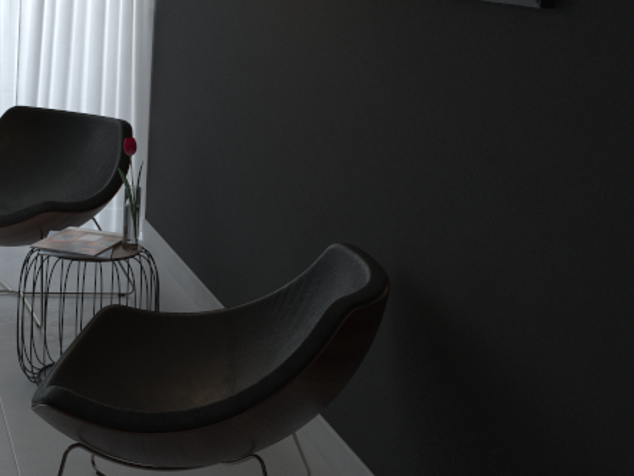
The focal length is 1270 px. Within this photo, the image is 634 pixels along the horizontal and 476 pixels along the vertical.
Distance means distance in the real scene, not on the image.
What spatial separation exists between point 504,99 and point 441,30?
0.34 m

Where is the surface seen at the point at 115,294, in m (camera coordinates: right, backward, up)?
(-0.80, -5.06, -0.23)

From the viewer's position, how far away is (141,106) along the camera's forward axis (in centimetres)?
585

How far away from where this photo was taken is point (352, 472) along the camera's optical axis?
3487 mm

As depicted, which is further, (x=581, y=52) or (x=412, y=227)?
(x=412, y=227)

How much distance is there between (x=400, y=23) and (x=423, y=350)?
0.79 metres

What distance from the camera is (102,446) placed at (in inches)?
109

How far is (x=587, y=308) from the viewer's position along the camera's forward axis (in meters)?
2.39

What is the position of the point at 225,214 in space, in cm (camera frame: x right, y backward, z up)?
(-33, -466, 9)

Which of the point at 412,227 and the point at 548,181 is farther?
the point at 412,227

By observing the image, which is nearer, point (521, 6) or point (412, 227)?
point (521, 6)

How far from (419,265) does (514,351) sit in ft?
1.55

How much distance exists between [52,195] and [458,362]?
2.60m

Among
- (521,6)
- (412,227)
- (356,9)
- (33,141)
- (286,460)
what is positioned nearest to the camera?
(521,6)

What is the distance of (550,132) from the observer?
2.49m

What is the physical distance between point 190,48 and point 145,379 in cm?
221

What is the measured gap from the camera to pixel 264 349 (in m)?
3.28

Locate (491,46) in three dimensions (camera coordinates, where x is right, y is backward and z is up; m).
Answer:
(0.37, -2.70, 0.40)

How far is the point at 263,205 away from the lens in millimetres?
4225

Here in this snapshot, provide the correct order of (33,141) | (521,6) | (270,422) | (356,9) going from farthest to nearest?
(33,141) > (356,9) > (270,422) > (521,6)

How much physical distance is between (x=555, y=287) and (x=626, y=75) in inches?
18.0

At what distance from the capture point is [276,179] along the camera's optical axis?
4092 mm

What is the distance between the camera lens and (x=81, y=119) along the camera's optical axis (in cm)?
515
